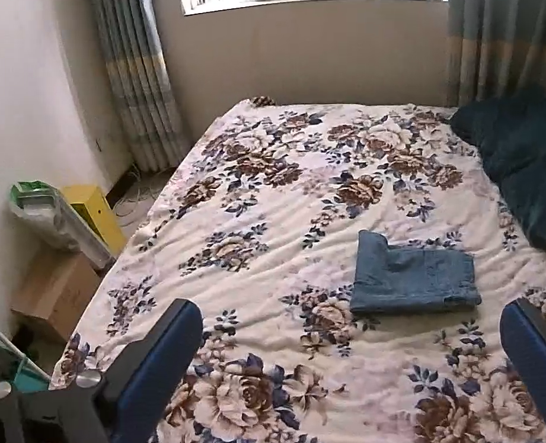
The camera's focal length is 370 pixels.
est. distance point (247, 89) to the folded blue denim pants at (413, 280): 5.2 ft
estimated depth of the folded blue denim pants at (413, 280): 2.8 ft
distance from the floral cream bedspread at (287, 219) to point (265, 87): 3.8 ft
the floral cream bedspread at (287, 219) distance to camera: 3.7 ft
point (108, 161) to point (328, 88) straight line: 4.7 ft
